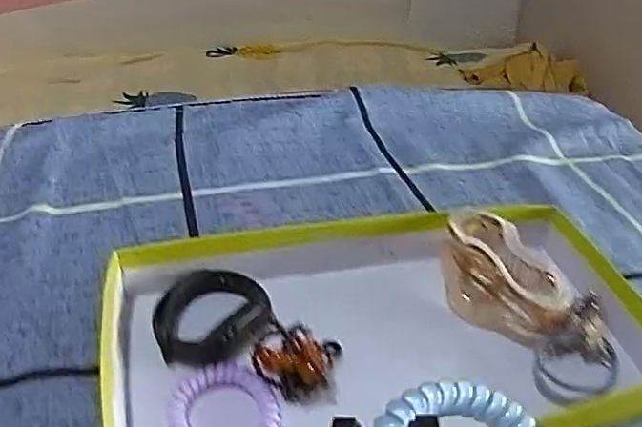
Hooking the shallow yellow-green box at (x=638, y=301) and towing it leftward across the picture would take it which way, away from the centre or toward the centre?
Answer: toward the centre
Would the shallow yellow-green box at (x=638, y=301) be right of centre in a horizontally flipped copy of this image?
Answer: no
